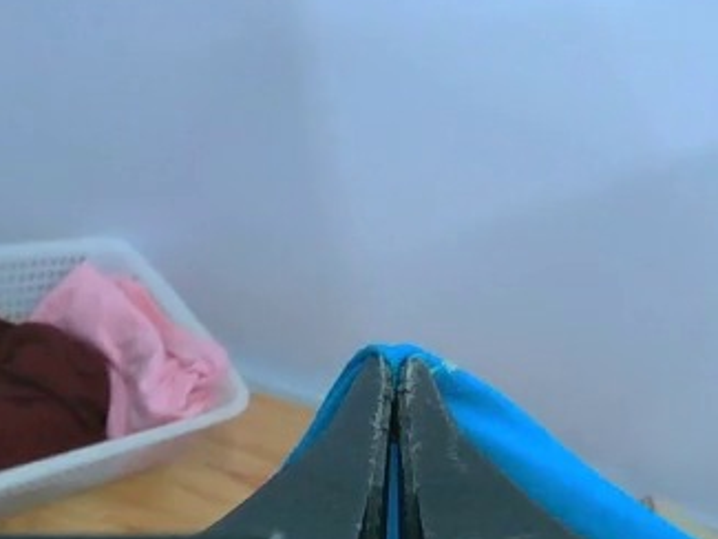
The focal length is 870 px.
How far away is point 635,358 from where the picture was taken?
1.021m

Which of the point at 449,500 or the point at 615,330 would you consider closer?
the point at 449,500

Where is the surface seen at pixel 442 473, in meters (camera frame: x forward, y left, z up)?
(0.093, -0.009, -0.022)

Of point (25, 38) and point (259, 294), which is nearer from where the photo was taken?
point (25, 38)

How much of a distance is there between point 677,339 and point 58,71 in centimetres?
73.9

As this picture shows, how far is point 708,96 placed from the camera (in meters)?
0.849

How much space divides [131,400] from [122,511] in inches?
3.94

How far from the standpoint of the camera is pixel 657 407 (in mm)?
1064

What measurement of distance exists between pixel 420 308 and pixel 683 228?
0.303m

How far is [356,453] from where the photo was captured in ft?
0.326

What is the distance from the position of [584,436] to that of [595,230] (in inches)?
11.85

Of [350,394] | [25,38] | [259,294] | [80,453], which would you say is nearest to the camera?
[350,394]

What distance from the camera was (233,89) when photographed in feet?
2.754

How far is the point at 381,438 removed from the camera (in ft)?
0.343

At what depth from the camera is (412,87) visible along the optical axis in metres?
0.840

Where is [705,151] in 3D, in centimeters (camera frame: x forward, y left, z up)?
(88.0, -36.3, 12.3)

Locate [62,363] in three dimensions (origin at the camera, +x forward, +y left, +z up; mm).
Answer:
(829, 279, -89)

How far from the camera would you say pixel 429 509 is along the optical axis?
83 millimetres

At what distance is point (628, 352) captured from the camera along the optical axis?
1017 millimetres

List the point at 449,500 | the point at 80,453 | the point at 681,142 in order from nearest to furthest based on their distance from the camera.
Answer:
1. the point at 449,500
2. the point at 80,453
3. the point at 681,142

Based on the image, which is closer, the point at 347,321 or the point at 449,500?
the point at 449,500

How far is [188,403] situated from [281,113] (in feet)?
0.957

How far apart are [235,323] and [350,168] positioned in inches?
9.22
